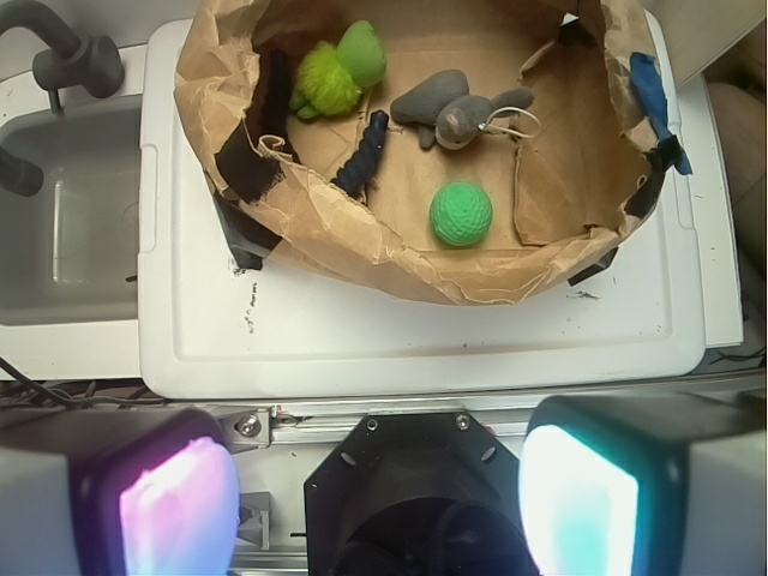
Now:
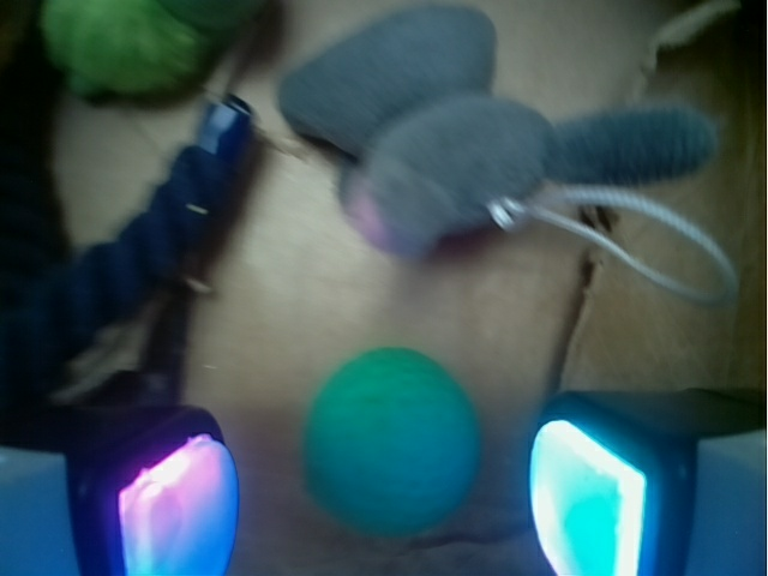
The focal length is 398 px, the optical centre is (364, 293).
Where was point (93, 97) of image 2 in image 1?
[308, 119]
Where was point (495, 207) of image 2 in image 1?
[479, 125]
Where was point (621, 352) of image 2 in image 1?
[537, 183]
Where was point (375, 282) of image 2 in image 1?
[438, 173]
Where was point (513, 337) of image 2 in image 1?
[495, 185]
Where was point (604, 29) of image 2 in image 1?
[506, 68]
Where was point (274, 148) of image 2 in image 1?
[390, 130]
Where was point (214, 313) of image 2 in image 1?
[376, 196]
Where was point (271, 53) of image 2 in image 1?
[381, 96]
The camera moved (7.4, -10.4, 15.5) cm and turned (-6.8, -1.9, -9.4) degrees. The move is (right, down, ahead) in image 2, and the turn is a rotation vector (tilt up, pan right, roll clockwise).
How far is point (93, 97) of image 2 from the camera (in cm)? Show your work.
Same point in image 1: (308, 119)
Lens distortion: too large to triangulate
Depth: about 11.2 cm
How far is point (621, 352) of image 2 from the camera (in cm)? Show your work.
Same point in image 1: (537, 183)
Lens distortion: too large to triangulate
Depth: about 10.6 cm
